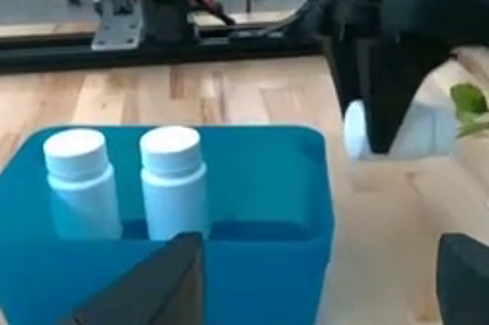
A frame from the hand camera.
lens-to-teal basket distance	16 in
the white cap at (73, 150) depth (from camera)	15 in
